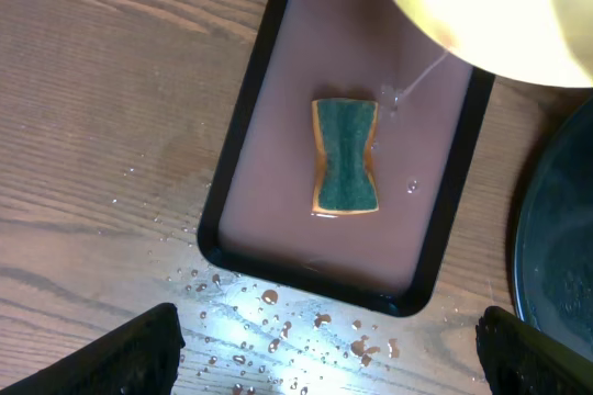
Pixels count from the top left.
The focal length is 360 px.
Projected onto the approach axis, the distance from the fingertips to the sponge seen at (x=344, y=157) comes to 19.9 centimeters.
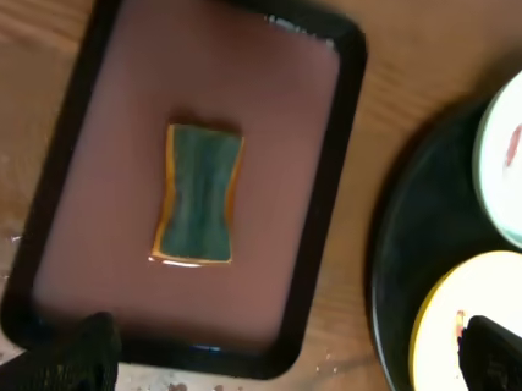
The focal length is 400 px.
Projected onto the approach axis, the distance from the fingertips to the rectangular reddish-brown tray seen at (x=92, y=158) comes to 18.3 centimeters.
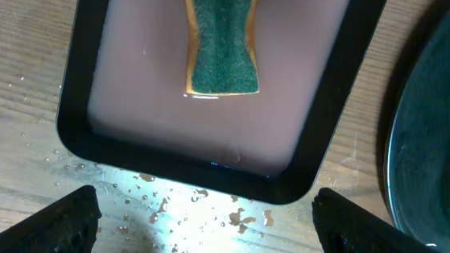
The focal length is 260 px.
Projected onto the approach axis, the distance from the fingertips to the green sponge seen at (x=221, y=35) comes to 11.2 centimeters.
